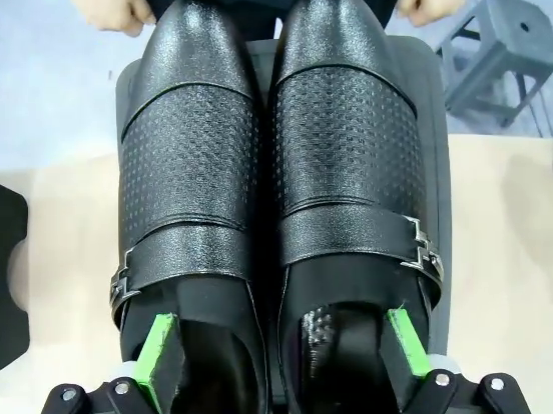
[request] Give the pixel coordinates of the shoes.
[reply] (x=265, y=155)
